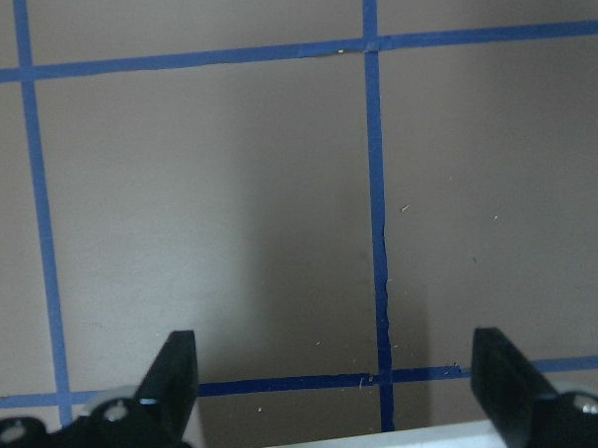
distance from camera to pixel (x=223, y=165)? A rough figure will do.
Answer: It's 327 millimetres away.
How distant is pixel (x=21, y=385) from pixel (x=223, y=165)? A rough figure will do.
Answer: About 225 millimetres, straight-line.
please estimate depth for pixel (x=538, y=174)
A rough figure will do.
Answer: 323 millimetres, roughly.
Check whether the distance from the camera to pixel (x=488, y=63) is below 700 millimetres.
Answer: yes
What depth would a depth sensor at the camera report for pixel (x=560, y=130)? A rough figure will do.
Answer: Approximately 320 millimetres.
Is pixel (x=116, y=222) more distant from the camera than 500 millimetres?
Answer: no
Give an estimate of the distance between pixel (x=538, y=174) and pixel (x=129, y=130). A rough figure will do.
Answer: Around 289 millimetres, point to point.
